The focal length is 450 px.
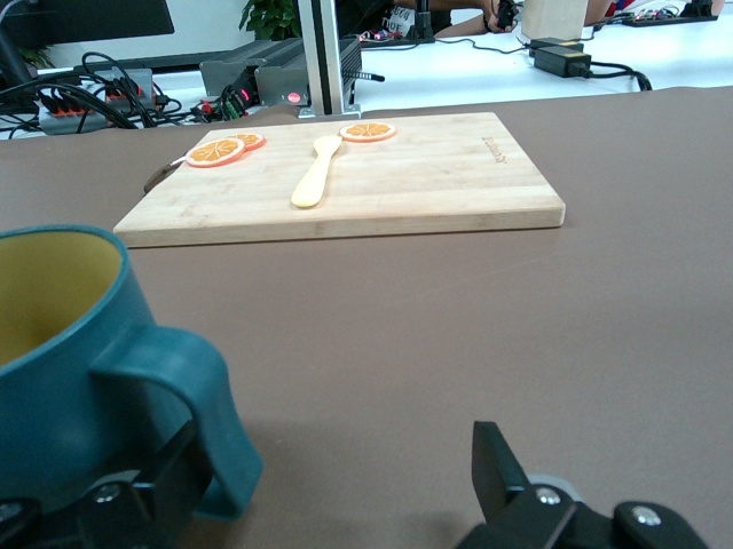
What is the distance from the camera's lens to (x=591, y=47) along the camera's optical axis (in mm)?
920

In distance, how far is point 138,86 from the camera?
2.184ft

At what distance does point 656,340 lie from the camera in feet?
0.73

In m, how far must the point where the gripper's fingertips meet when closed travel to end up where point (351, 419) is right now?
0.03

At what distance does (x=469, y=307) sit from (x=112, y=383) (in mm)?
185

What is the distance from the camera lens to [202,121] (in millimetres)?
638

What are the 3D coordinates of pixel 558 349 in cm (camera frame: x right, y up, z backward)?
(9.5, -3.5, -22.2)

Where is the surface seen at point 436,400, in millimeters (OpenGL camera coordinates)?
(30, -55, -201)

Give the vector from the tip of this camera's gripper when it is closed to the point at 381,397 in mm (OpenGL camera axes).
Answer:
(16, 8, -40)

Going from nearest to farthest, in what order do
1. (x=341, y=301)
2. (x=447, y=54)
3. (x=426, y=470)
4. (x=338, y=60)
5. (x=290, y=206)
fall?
(x=426, y=470)
(x=341, y=301)
(x=290, y=206)
(x=338, y=60)
(x=447, y=54)

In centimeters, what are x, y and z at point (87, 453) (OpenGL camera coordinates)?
(-7.6, -4.7, -11.8)

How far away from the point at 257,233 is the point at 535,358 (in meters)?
0.21

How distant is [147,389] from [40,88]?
701 mm

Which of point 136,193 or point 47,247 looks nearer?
point 47,247

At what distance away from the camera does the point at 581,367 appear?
0.21 meters

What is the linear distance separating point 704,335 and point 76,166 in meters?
0.59

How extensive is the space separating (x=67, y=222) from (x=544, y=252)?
1.273ft

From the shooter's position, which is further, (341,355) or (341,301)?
(341,301)

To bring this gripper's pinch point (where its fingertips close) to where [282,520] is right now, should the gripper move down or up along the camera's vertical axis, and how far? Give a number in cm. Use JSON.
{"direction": "down", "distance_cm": 2.6}

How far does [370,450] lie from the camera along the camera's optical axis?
182 mm

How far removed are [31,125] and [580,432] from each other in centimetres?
81.1

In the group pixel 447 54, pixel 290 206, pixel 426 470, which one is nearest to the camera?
pixel 426 470

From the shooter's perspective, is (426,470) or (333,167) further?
(333,167)

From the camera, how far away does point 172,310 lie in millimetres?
267

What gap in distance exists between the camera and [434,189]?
1.126 ft

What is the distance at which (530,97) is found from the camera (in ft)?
2.04

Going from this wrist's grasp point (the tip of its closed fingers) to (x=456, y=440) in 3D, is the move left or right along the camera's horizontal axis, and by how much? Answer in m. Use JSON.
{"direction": "right", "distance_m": 0.046}
